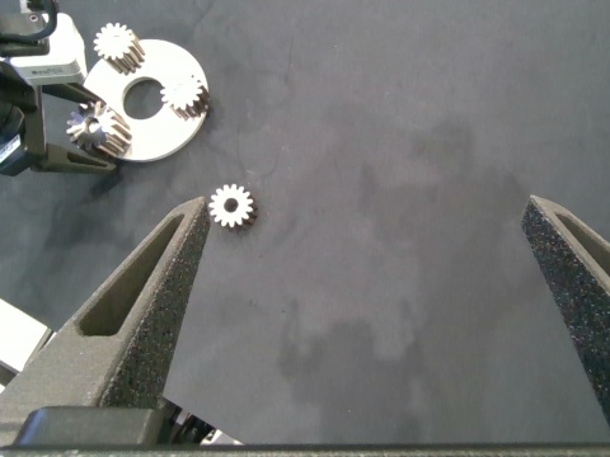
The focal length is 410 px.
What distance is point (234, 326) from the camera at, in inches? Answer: 15.9
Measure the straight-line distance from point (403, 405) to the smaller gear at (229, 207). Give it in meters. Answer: 0.249
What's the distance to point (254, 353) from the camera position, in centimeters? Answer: 39.8
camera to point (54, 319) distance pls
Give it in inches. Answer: 16.6
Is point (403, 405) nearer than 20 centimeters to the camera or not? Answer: No.
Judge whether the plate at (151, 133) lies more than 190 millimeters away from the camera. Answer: Yes.
